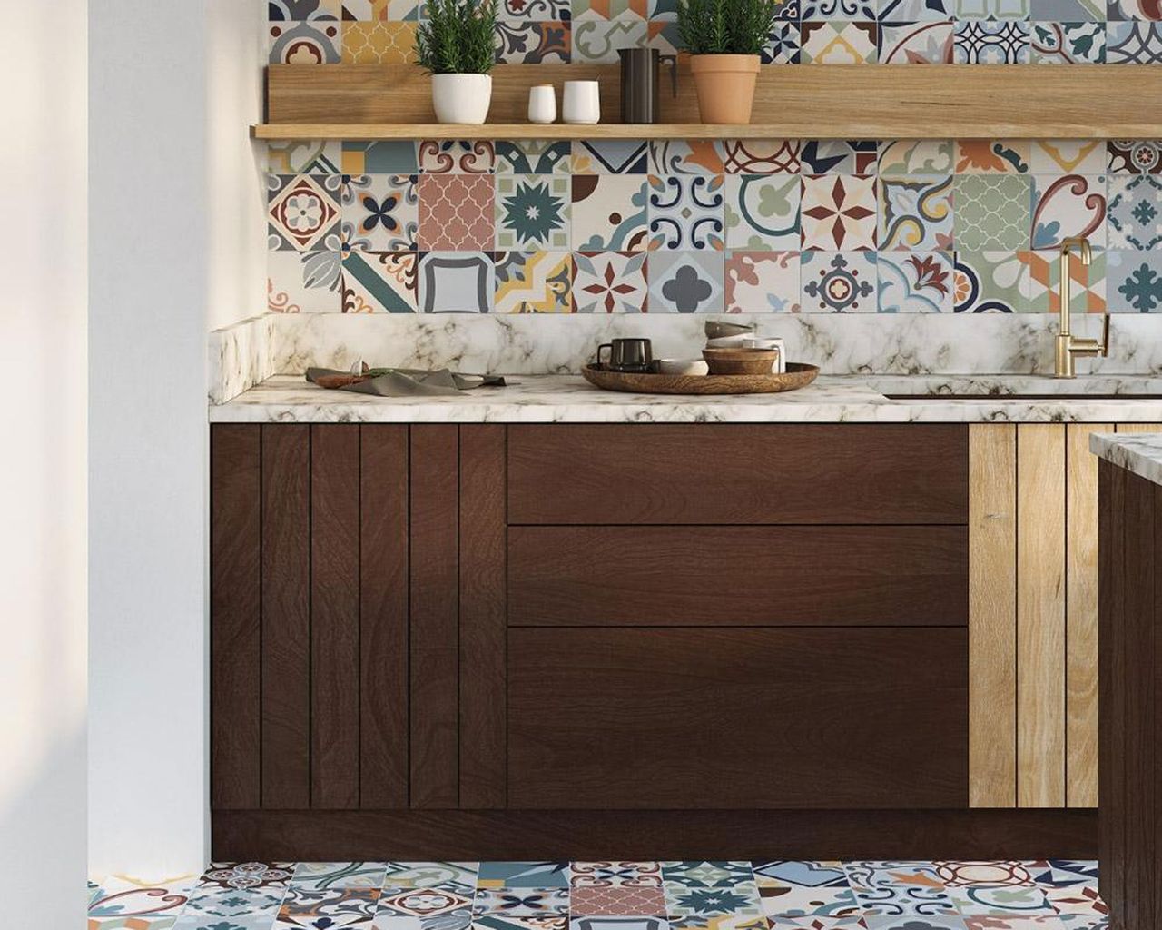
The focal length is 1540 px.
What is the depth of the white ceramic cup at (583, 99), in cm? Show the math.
Opposite edges: (580, 80), (580, 124)
Actual span ≈ 9.7 cm
Apparent span = 124 - 80 = 44 px
Distance from the camera = focal length × actual span / apparent span = 1540 × 9.7 / 44 = 339.5 cm
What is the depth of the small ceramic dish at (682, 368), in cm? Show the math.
Opposite edges: (655, 366), (708, 367)
Actual span ≈ 10.7 cm
Apparent span = √((708 - 655)² + (367 - 366)²) = 53 px
Distance from the camera = focal length × actual span / apparent span = 1540 × 10.7 / 53 = 310.9 cm
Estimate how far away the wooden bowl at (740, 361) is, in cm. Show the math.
Opposite edges: (705, 361), (777, 361)
Actual span ≈ 14.6 cm
Apparent span = 777 - 705 = 72 px
Distance from the camera = focal length × actual span / apparent span = 1540 × 14.6 / 72 = 312.3 cm
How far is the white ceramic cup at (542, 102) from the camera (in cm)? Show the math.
Opposite edges: (542, 84), (542, 124)
Actual span ≈ 8.7 cm
Apparent span = 124 - 84 = 40 px
Distance from the camera = focal length × actual span / apparent span = 1540 × 8.7 / 40 = 334.9 cm
